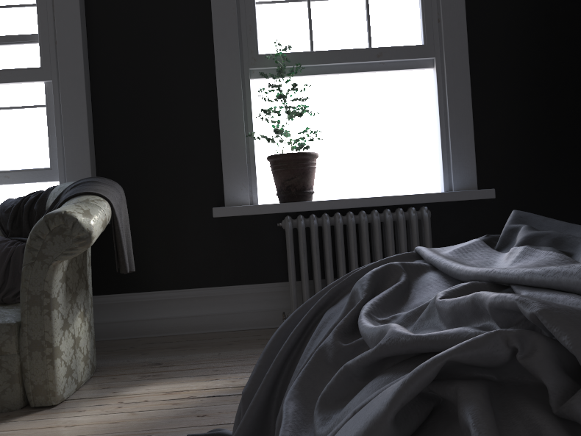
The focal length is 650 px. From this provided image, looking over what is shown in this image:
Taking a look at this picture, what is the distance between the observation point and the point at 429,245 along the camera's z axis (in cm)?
448

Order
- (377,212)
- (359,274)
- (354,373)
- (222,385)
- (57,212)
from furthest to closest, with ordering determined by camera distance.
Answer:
(377,212) → (222,385) → (57,212) → (359,274) → (354,373)

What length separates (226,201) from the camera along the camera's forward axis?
4.70m

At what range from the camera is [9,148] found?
4764 millimetres

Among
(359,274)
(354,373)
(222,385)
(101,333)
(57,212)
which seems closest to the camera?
(354,373)

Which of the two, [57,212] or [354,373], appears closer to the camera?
[354,373]

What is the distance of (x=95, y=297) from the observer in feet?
15.8

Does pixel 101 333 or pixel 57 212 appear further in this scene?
pixel 101 333

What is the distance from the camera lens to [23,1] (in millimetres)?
4697

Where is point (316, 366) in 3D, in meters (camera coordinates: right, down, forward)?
(0.06, 0.34, 1.51)

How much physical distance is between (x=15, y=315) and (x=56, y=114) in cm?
188

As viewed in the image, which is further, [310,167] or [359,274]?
[310,167]

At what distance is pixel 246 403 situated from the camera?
2.14 meters

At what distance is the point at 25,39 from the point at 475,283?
429 centimetres

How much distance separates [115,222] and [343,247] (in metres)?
1.64

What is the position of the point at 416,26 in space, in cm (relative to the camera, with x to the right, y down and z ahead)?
(93, -141, 476)

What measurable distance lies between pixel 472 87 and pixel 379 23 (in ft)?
2.79

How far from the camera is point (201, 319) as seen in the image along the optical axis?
4806mm

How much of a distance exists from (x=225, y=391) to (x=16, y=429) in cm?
94

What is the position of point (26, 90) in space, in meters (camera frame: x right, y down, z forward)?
(-1.92, -0.92, 4.76)

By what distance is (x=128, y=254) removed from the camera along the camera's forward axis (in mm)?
3818

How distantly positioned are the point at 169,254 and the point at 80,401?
1.73 m

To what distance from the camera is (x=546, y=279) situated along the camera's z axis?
1.17 metres
